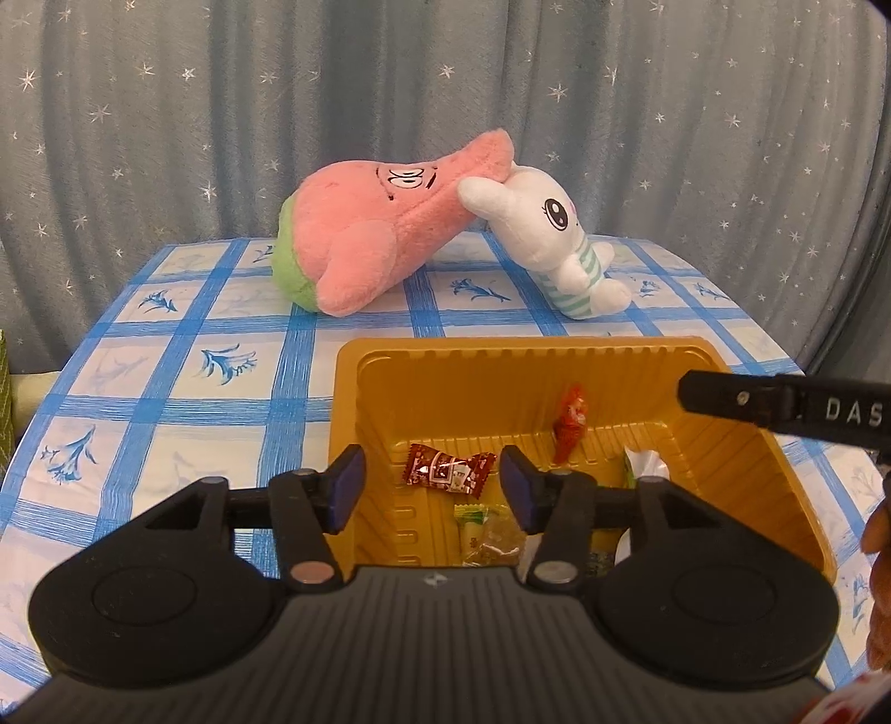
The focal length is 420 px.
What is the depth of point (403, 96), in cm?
49.0
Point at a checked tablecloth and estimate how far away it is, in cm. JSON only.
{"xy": [166, 362], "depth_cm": 31.0}
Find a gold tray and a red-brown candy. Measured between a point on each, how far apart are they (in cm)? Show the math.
Gold tray: at (557, 356), depth ≈ 25.3 cm
Red-brown candy: at (445, 474), depth ≈ 23.4 cm
Gap across the image ≈ 9.8 cm
Depth gap = 25.3 - 23.4 = 1.9 cm
Total distance = √(gap across the image² + depth gap²) = √(9.8² + 1.9²) = 10.0 cm
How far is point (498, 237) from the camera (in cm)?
34.7
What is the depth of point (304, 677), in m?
0.038
